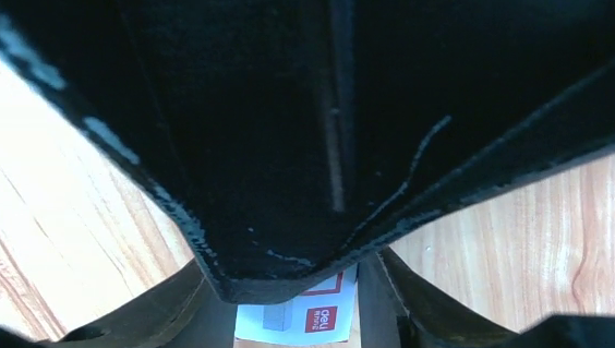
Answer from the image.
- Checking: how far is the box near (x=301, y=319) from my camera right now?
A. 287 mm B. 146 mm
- B.
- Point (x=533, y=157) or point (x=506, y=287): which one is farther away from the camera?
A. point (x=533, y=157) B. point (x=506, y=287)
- B.
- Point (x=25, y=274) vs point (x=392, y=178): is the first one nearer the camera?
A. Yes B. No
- B.
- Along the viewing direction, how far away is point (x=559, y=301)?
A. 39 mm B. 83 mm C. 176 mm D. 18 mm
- C.
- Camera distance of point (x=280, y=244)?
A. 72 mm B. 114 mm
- A.
